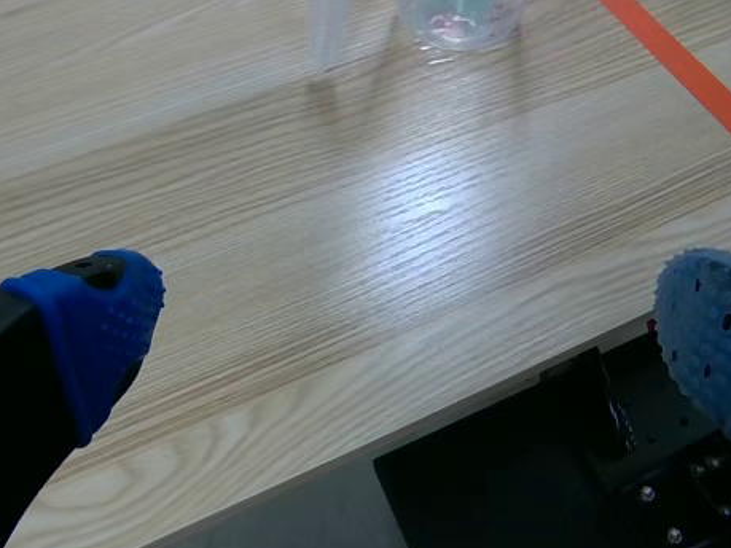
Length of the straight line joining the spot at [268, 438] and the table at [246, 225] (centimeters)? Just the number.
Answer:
10
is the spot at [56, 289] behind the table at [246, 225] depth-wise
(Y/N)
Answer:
N.
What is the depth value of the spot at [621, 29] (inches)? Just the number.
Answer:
14
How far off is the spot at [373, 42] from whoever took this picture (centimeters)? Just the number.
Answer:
36
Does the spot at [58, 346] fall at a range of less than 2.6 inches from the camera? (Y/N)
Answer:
N.
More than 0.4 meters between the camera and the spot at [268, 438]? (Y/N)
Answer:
N.
